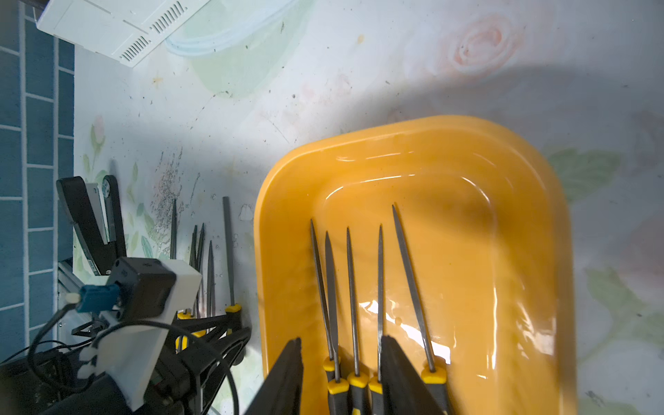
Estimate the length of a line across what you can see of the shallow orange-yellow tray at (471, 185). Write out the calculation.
Physical size ≈ 16.7 cm
Edge pixels: (257, 275), (571, 263)
Apparent size = √((571 - 257)² + (275 - 263)²) = 314 px
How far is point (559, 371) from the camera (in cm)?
9.4
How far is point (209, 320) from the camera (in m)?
0.24
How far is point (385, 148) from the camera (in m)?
0.14
